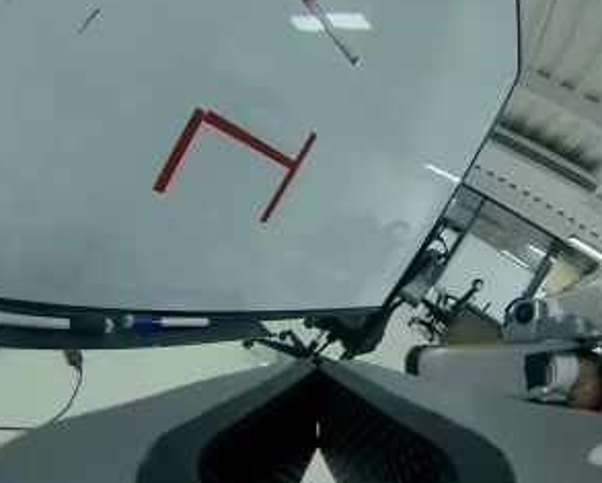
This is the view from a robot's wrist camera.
What is the distance between the camera and the surface at [580, 403]?
[A] 5.8 inches
[B] 3.1 inches
Answer: A
Which one is closer to the lens, the surface at [572, 229] or the surface at [502, 62], in this image?
[A] the surface at [572, 229]
[B] the surface at [502, 62]
Answer: B
Depth to the surface at [290, 40], please.
[A] 10.1 inches
[B] 19.9 inches
[C] 5.2 inches
Answer: A
How far from the camera would you say the surface at [346, 81] is?
[A] 13.2 inches
[B] 22.4 inches
Answer: A
From where the camera stands, is the surface at [342, 188] or the surface at [543, 309] closer?
[A] the surface at [342, 188]
[B] the surface at [543, 309]
Answer: B
